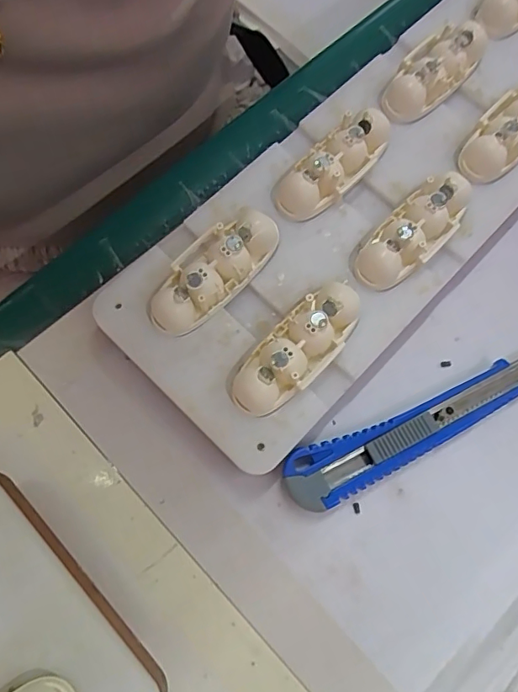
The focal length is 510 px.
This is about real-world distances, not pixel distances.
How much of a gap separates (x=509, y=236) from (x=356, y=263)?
88mm

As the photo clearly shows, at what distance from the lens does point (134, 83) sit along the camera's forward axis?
0.270 meters

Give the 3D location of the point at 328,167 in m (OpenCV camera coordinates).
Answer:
(0.029, -0.074, 0.214)

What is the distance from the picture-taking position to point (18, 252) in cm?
40.1

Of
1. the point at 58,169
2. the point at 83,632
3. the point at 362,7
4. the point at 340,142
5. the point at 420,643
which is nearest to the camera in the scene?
the point at 83,632

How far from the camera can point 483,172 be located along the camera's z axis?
226mm

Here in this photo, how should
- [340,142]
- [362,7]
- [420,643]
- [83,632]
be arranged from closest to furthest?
1. [83,632]
2. [420,643]
3. [340,142]
4. [362,7]

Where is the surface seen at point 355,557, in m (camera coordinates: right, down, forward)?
(0.038, 0.084, 0.203)

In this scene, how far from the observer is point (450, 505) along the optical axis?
0.692 ft

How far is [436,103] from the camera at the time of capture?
0.788ft

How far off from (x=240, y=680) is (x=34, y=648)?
0.258 ft

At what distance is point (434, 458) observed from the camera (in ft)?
0.708

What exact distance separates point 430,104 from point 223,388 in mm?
164

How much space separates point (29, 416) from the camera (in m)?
0.213

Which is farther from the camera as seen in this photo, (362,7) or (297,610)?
(362,7)

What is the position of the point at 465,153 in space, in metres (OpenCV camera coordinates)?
(0.093, -0.087, 0.231)

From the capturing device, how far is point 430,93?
0.769ft

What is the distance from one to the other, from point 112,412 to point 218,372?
0.163 ft

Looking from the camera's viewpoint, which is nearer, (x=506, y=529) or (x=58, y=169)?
(x=506, y=529)

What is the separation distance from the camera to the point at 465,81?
0.248m

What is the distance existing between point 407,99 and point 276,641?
0.233 meters

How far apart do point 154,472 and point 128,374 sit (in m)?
0.042

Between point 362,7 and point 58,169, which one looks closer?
point 58,169
